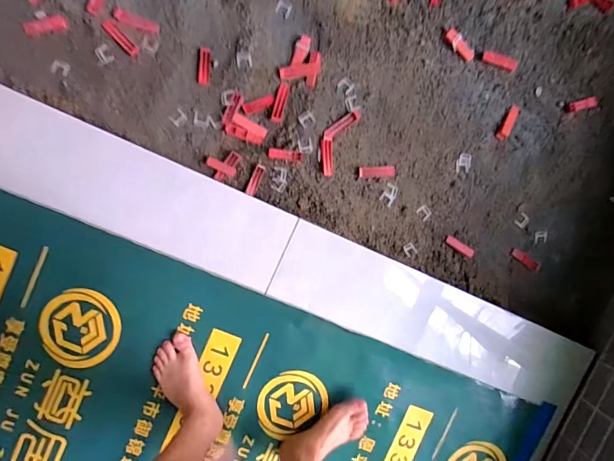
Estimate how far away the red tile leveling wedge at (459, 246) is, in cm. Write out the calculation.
Edge pixels: (445, 238), (473, 255)
Physical size: about 8.0 cm
Apparent size = sqrt((473 - 445)^2 + (255 - 238)^2) = 33 px
Focal length: about 390 px
Depth = focal length * physical size / apparent size = 390 * 8.0 / 33 = 94.5 cm
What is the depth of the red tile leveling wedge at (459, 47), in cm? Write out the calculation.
Edge pixels: (446, 29), (471, 60)
Physical size: about 9.3 cm
Apparent size = sqrt((471 - 446)^2 + (60 - 29)^2) = 40 px
Depth = focal length * physical size / apparent size = 390 * 9.3 / 40 = 90.7 cm
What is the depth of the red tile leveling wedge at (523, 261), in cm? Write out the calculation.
Edge pixels: (512, 249), (538, 269)
Physical size: about 8.3 cm
Apparent size = sqrt((538 - 512)^2 + (269 - 249)^2) = 33 px
Depth = focal length * physical size / apparent size = 390 * 8.3 / 33 = 98.1 cm
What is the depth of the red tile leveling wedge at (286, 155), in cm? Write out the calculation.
Edge pixels: (267, 153), (301, 157)
Physical size: about 7.8 cm
Apparent size = sqrt((301 - 267)^2 + (157 - 153)^2) = 34 px
Depth = focal length * physical size / apparent size = 390 * 7.8 / 34 = 89.5 cm
